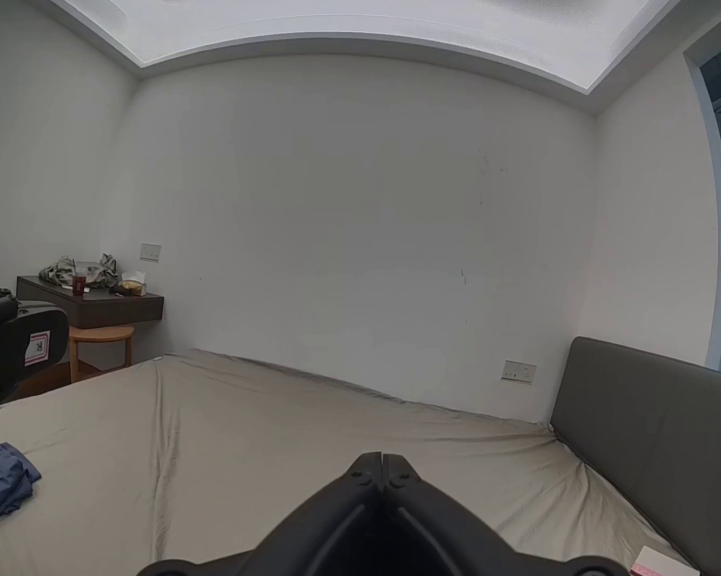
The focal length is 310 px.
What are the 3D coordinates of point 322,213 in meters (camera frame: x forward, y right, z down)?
(1.522, -0.192, -0.376)

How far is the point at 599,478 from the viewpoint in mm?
757

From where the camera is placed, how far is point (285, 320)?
153.0 cm

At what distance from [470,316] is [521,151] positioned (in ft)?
3.084

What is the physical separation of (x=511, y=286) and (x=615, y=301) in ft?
1.730

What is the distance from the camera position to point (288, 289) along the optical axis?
153.1cm

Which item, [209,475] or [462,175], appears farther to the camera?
[462,175]

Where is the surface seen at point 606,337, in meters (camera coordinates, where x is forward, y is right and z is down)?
(1.100, 1.128, 0.192)

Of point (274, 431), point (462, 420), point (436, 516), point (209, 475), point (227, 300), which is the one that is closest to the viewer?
point (436, 516)

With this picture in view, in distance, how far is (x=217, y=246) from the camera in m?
1.585

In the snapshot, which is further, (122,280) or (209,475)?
(122,280)

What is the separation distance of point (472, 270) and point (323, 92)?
1287mm

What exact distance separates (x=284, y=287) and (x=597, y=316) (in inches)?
62.26

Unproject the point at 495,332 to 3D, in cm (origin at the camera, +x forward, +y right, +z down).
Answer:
(140.9, 66.7, 20.7)

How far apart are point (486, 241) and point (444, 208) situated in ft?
0.854

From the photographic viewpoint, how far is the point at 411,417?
1.212 meters

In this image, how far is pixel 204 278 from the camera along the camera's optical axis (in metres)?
1.591

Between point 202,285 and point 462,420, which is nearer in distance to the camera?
point 462,420

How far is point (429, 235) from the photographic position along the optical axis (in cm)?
146.0

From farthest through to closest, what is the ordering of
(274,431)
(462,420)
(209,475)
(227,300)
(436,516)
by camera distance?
(227,300) > (462,420) > (274,431) > (209,475) > (436,516)

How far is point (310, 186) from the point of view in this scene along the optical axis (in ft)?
5.030

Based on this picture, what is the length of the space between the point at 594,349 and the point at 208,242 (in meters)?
2.027

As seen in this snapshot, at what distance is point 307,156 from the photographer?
5.056ft
